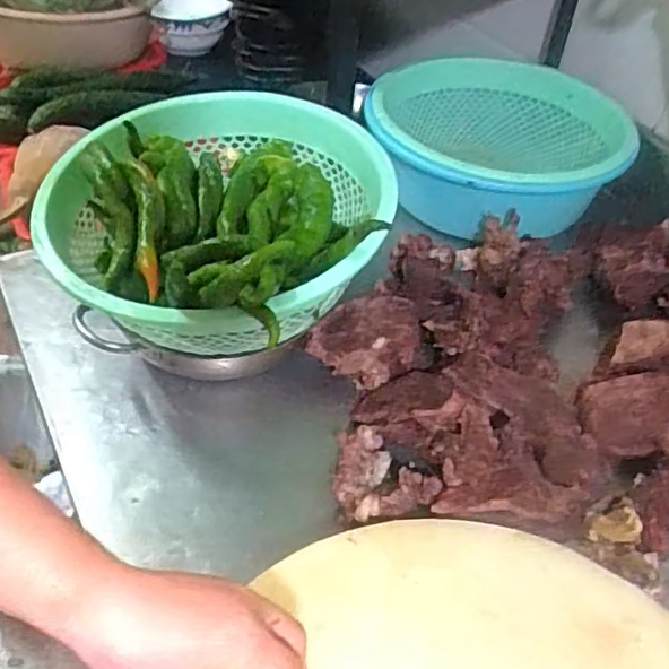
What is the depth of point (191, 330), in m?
0.61
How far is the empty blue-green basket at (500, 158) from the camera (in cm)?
96.4
